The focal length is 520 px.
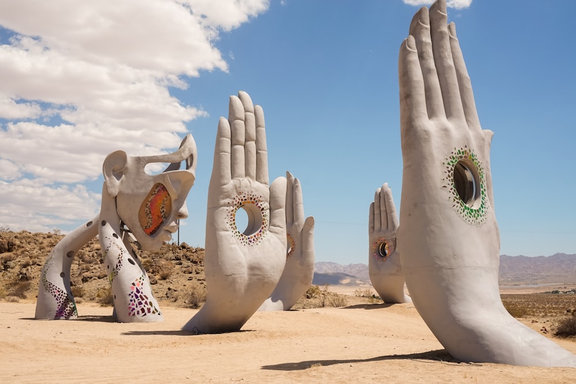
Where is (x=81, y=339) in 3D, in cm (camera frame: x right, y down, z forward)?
(-399, 285, 999)

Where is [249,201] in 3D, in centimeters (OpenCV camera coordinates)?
(-87, 21, 1155)

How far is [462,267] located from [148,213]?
9453mm

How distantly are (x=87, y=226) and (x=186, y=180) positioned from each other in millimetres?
3169

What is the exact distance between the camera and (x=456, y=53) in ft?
26.0

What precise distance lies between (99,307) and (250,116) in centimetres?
1087

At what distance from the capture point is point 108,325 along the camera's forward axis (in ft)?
40.2

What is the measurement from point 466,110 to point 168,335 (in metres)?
7.13

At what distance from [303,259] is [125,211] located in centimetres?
677

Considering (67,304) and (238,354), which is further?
(67,304)

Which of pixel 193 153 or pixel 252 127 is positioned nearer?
pixel 252 127

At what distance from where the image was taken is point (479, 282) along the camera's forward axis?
6.73m

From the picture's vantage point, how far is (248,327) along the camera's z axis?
1205 cm

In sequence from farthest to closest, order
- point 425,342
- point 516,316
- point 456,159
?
point 516,316, point 425,342, point 456,159

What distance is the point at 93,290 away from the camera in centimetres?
2309

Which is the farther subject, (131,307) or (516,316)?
(516,316)

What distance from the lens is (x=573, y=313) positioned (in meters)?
15.0

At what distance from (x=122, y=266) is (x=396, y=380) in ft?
30.6

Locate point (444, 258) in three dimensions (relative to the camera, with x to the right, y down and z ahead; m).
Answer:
(1.99, 0.84, 6.60)

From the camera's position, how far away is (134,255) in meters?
14.1

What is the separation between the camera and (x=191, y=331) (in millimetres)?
11258

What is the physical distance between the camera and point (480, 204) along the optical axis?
7.28 meters

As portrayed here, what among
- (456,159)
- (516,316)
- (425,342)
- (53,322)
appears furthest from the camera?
(516,316)
